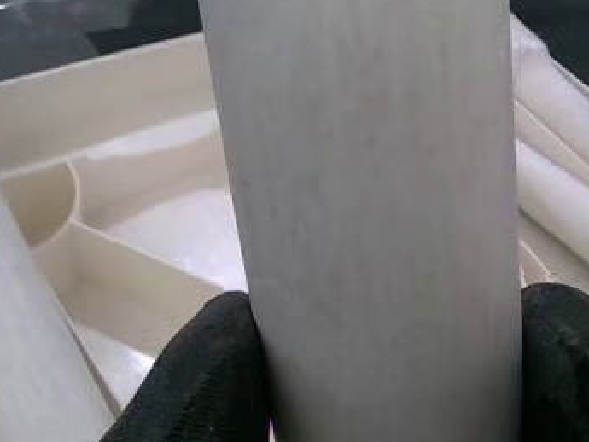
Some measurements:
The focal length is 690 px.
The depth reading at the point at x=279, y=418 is 88 millimeters.
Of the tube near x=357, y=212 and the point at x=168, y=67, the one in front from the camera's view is the tube near x=357, y=212.
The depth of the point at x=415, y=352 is 75 millimeters.
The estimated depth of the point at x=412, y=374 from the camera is 76 millimeters.
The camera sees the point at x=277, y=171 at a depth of 75 millimeters.
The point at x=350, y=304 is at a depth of 75 millimeters.
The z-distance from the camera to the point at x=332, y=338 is 77 millimeters.
